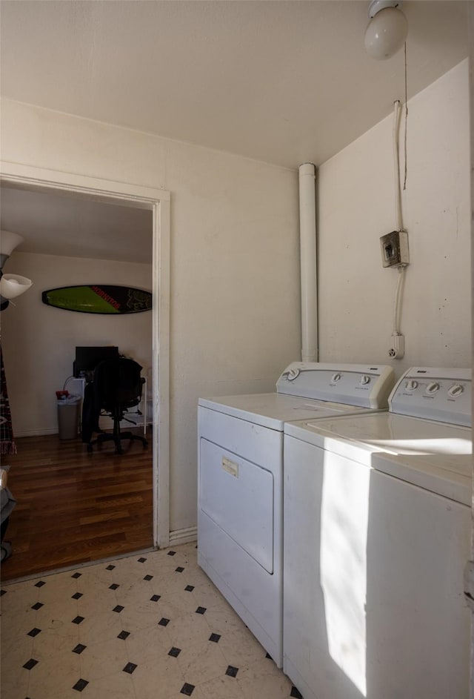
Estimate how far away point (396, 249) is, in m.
1.79
